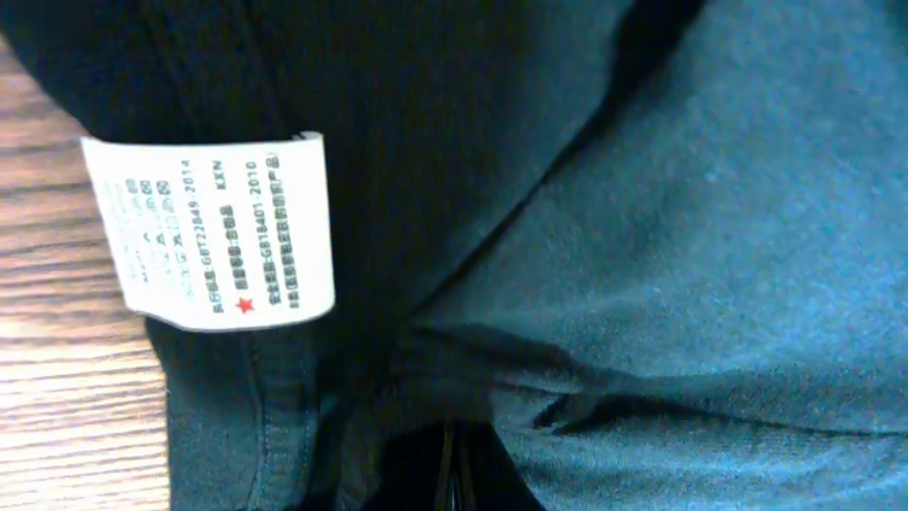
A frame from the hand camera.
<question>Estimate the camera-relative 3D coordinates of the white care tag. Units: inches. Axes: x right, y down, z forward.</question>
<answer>(-1.3, -0.3, 2.5)</answer>
